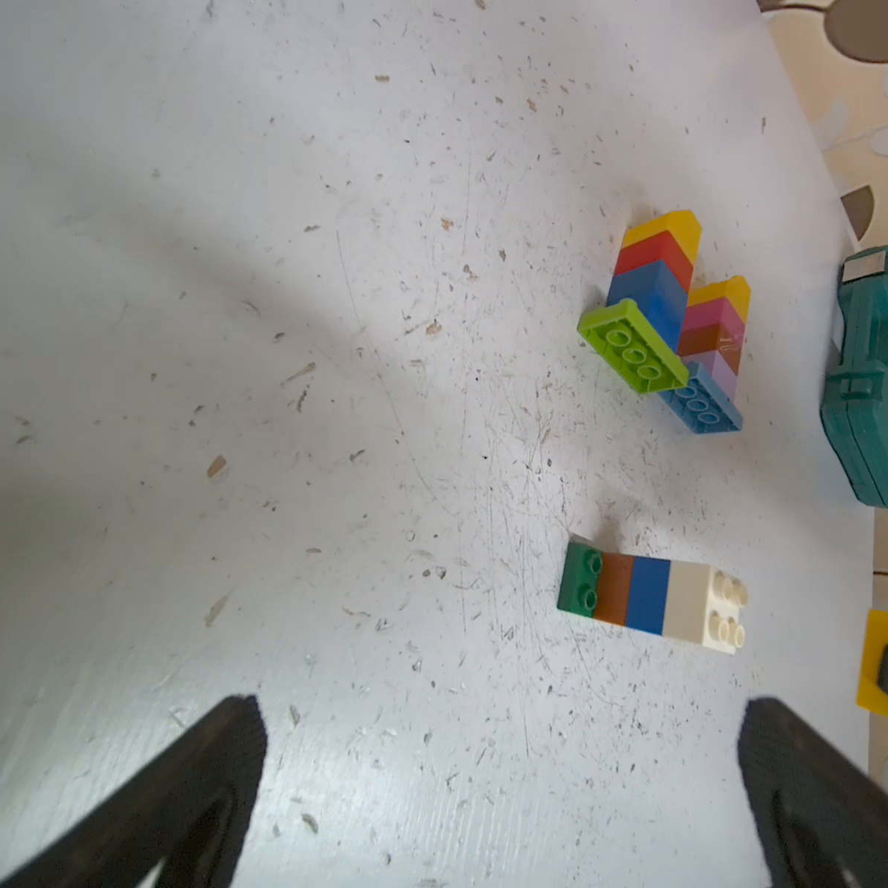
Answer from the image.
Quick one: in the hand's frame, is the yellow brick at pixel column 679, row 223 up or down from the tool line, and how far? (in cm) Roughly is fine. Up by 7cm.
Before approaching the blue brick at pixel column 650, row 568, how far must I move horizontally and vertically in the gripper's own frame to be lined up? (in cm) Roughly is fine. Right by 7cm; down by 6cm.
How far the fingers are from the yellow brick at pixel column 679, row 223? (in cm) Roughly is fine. 27cm.
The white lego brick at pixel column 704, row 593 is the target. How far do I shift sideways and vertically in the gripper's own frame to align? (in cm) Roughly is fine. Right by 9cm; down by 6cm.
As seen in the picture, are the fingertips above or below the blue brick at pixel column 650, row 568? Below.
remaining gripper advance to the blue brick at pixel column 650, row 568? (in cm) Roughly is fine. 12cm.
